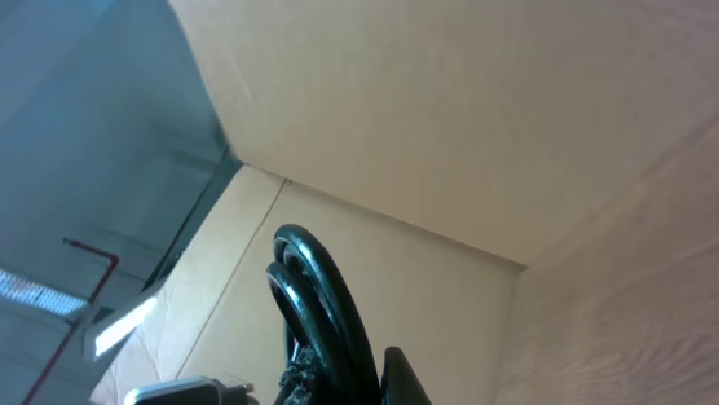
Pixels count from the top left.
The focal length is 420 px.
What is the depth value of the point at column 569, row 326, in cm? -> About 67.0 centimeters
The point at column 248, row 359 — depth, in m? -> About 0.961 meters
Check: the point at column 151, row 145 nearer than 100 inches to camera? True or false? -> False
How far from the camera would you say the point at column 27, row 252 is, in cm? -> About 341.6 centimeters
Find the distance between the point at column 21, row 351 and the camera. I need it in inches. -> About 133.4 inches
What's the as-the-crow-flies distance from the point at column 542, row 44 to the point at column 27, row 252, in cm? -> About 416.4 centimeters
